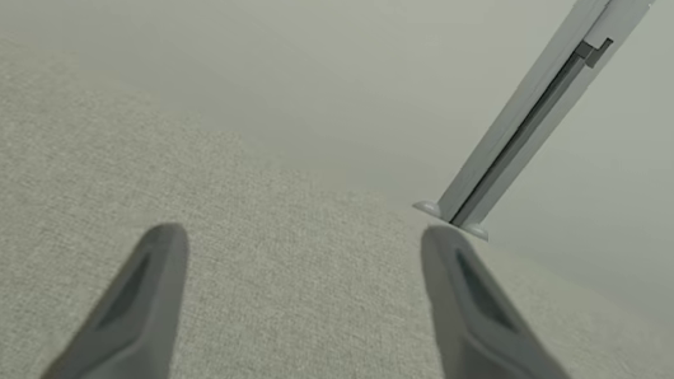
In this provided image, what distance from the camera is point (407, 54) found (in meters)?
0.687

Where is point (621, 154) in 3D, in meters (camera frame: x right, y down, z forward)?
(0.331, -0.040, 0.730)

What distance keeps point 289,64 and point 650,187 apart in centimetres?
45.3

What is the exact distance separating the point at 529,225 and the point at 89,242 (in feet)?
2.053

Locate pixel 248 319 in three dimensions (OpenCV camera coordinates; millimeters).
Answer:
(-39, 57, 270)

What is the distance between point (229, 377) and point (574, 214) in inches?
24.85

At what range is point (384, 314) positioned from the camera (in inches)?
12.54

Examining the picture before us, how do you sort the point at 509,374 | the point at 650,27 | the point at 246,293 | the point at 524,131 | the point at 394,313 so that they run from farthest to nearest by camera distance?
the point at 524,131 → the point at 650,27 → the point at 394,313 → the point at 246,293 → the point at 509,374

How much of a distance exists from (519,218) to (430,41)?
25.5cm

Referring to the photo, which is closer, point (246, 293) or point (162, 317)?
point (162, 317)

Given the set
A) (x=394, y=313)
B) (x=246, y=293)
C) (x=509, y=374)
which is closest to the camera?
(x=509, y=374)

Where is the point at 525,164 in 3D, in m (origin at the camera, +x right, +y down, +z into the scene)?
(0.225, -0.029, 0.747)

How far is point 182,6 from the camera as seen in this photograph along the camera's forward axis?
0.676 meters

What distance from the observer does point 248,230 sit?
32.6cm

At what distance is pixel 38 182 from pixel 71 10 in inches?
18.63

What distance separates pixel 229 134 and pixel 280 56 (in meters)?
0.299

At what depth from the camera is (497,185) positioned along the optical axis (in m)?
0.766

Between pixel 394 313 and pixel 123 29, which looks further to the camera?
pixel 123 29

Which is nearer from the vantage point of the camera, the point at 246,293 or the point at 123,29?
the point at 246,293

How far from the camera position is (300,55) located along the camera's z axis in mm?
695

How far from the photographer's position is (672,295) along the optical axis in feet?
2.689

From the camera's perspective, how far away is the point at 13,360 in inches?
8.08

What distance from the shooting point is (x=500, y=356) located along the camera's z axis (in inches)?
3.06
